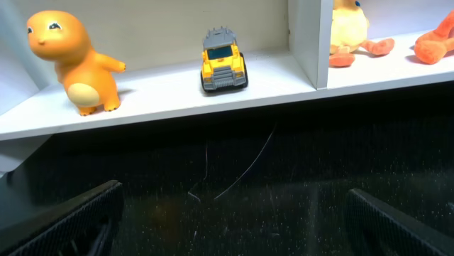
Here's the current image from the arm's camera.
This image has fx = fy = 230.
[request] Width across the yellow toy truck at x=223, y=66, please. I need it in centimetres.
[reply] Probably around 6 cm.
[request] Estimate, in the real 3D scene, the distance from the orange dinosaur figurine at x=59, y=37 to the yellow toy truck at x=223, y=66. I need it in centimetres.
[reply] Somewhere around 20 cm.
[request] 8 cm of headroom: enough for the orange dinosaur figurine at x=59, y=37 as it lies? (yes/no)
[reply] no
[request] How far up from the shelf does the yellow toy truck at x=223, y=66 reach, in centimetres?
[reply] Its top is 6 cm up.
